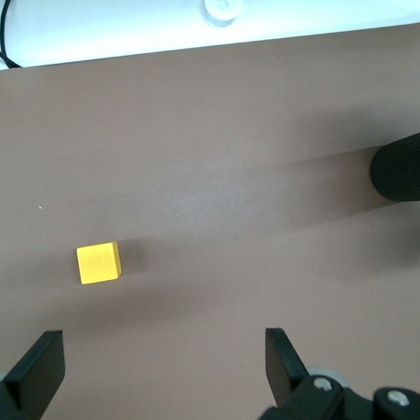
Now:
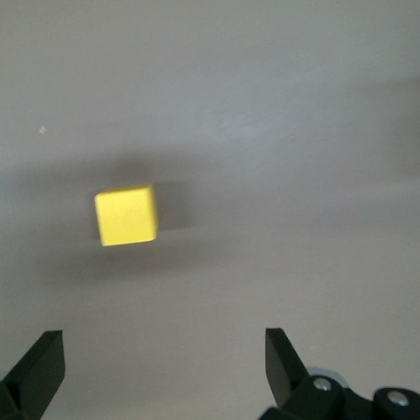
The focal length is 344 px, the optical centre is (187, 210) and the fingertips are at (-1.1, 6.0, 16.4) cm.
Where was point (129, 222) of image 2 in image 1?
[100, 266]
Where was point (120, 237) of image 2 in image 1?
[94, 277]
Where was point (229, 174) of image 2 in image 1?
[171, 231]
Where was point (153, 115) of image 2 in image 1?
[117, 194]
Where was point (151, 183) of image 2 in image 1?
[116, 241]
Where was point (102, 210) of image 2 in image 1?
[80, 259]
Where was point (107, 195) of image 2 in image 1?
[84, 248]
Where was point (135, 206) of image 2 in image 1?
[104, 254]
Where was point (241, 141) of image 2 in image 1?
[178, 208]
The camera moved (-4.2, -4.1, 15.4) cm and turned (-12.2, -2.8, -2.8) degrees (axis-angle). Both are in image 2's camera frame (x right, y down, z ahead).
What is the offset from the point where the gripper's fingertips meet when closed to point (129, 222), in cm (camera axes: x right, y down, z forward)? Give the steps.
Same point in image 1: (100, 266)
Lens distortion: small
With the camera's turn undone = (100, 266) rotated by (12.2, 2.8, 2.8) degrees = (118, 188)
Disparity in y = 188 - 222 = -34 px
Pixels from centre = 188 - 210 = -22 px
Depth = (focal length · move down - pixels from centre · move ahead) / disparity = (344 · (-4.1) - (-22) · 15.4) / (-34) = (-1410.4 - (-338.8)) / (-34) = -1071.6 / (-34) = 31.5 cm
Right of the camera = (x - centre x) · depth / focal length = (129 - 187) · 31.5 / 344 = -5.3 cm
Down from the camera = (y - centre y) · depth / focal length = (222 - 210) · 31.5 / 344 = 1.1 cm
From the fingertips = (right, down, depth) - fingertips = (-5.3, 1.1, 31.5) - (-1.1, 6.0, 16.4) = (-4.2, -4.9, 15.1) cm
Would closing now pinch that exact spot? no
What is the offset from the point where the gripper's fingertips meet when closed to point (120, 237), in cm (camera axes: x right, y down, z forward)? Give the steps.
Same point in image 1: (94, 277)
Lens distortion: small
With the camera's turn undone = (94, 277) rotated by (12.2, 2.8, 2.8) degrees = (112, 199)
Disparity in y = 199 - 237 = -38 px
Pixels from centre = 199 - 210 = -11 px
Depth = (focal length · move down - pixels from centre · move ahead) / disparity = (344 · (-4.1) - (-11) · 15.4) / (-38) = (-1410.4 - (-169.4)) / (-38) = -1241 / (-38) = 32.7 cm
Right of the camera = (x - centre x) · depth / focal length = (120 - 187) · 32.7 / 344 = -6.4 cm
Down from the camera = (y - centre y) · depth / focal length = (237 - 210) · 32.7 / 344 = 2.6 cm
From the fingertips = (right, down, depth) - fingertips = (-6.4, 2.6, 32.7) - (-1.1, 6.0, 16.4) = (-5.3, -3.4, 16.3) cm
Would closing now pinch that exact spot? no
